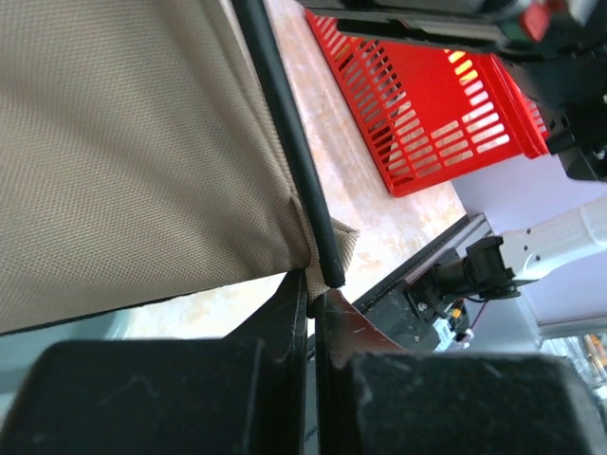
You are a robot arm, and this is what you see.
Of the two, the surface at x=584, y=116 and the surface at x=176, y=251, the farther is the surface at x=584, y=116.
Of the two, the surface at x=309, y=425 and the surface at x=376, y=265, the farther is the surface at x=376, y=265.
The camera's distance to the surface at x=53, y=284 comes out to 11.1 centimetres.
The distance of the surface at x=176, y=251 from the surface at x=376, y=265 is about 45.6 centimetres.
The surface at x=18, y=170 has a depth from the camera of 10.5 centimetres.
